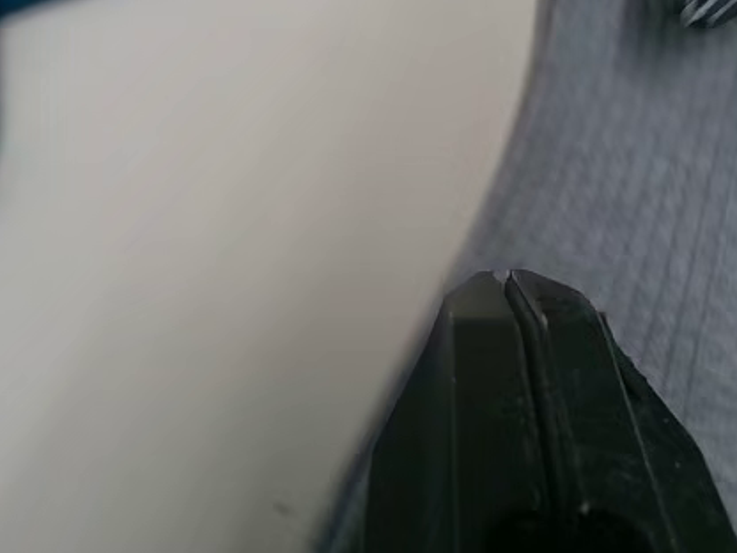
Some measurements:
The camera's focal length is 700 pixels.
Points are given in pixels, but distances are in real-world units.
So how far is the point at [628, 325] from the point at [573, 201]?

Around 0.023 m.

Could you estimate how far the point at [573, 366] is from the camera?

Around 0.066 m.

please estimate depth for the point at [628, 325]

Around 0.101 m.

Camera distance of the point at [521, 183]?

Around 0.119 m.

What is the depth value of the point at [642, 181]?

Around 0.112 m.

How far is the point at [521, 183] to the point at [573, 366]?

Around 0.058 m.

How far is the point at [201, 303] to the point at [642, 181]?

Around 0.080 m.

